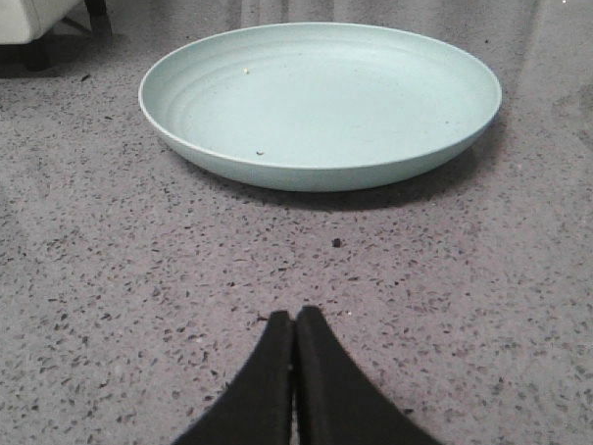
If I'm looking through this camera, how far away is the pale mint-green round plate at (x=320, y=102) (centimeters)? About 30.3 cm.
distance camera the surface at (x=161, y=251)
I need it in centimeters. It's roughly 20.2 cm from the lens.
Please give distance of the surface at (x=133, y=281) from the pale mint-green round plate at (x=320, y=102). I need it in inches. roughly 6.7 in
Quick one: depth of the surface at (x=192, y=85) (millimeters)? 311 mm, roughly.
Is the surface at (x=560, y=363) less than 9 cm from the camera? nope
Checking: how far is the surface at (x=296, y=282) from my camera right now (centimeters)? Around 18.7 cm.
